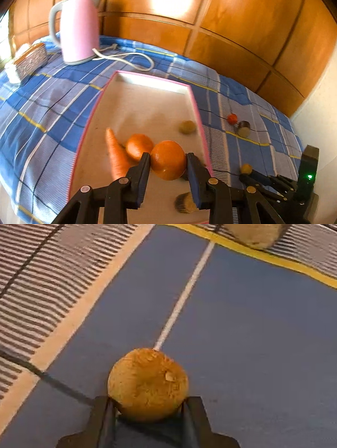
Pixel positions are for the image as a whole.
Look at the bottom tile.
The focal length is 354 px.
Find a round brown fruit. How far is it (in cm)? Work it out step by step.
Position in the image: (149, 383)
Endpoints: (127, 354), (168, 417)
Apparent size = √((168 − 127)² + (417 − 354)²) = 75 px
Physical size ≈ 2.6 cm
Depth = focal length × physical size ÷ apparent size = 354 × 2.6 ÷ 75 = 12.3 cm
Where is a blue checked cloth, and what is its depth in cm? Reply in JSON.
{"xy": [298, 326], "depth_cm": 15.2}
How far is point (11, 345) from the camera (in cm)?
14.4
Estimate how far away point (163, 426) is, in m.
0.124
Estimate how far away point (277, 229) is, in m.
0.165
